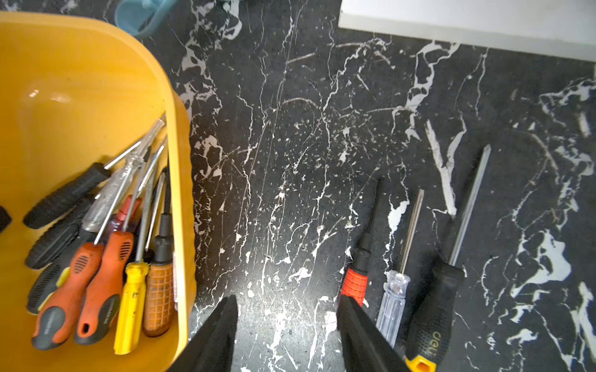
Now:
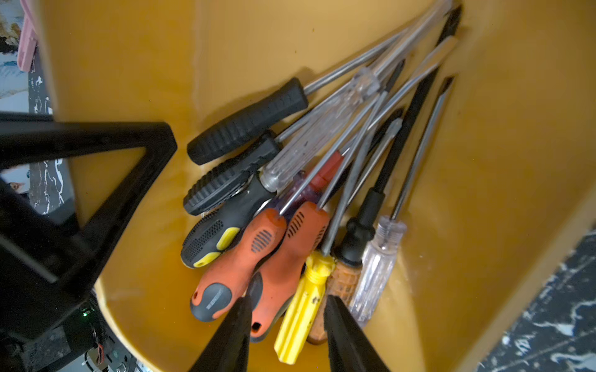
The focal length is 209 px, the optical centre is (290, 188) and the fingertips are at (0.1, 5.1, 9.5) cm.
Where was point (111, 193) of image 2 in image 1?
out of view
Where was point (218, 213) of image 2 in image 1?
[56, 259]
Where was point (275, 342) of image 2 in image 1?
[114, 343]
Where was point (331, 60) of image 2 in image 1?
[116, 151]
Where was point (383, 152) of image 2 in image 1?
[162, 191]
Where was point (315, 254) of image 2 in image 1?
[131, 264]
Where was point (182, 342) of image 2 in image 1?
out of view
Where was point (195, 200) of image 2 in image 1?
[33, 256]
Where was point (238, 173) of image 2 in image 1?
[67, 226]
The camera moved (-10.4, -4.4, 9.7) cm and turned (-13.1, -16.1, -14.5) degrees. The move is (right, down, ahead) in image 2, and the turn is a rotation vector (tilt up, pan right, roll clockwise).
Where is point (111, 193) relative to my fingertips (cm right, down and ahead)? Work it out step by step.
In image 1: out of view, so can't triangulate
Estimated depth: about 9.4 cm
Right of the camera = (x - centre x) * depth / focal length = (111 - 290) * 9.4 / 209 = -8.1 cm
Down from the camera = (y - centre y) * depth / focal length = (193 - 188) * 9.4 / 209 = 0.2 cm
Offset = (right, down, depth) - fingertips = (-8.1, 0.2, 9.4) - (0.1, 5.1, 9.5) = (-8.2, -4.9, -0.1) cm
Between the fingers? no
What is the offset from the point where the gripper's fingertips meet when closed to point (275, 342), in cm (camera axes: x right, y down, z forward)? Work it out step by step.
In image 1: (114, 343)
Lens distortion: small
Corrected for the turn = (114, 343) rotated by (13.1, 16.1, 14.5) degrees = (189, 232)
Shift in y = 232 - 342 = -110 px
Pixels from centre = 232 - 188 = 44 px
Depth = (focal length * move down - pixels from centre * move ahead) / shift = (209 * (-4.4) - 44 * 9.7) / (-110) = (-919.6 - 426.8) / (-110) = -1346.4 / (-110) = 12.2 cm
Right of the camera: about -0.8 cm
Down from the camera: about 8.3 cm
Offset = (right, down, depth) - fingertips = (-0.8, 8.3, 12.2) - (0.1, 5.1, 9.5) = (-0.9, 3.2, 2.7) cm
Between the fingers? no
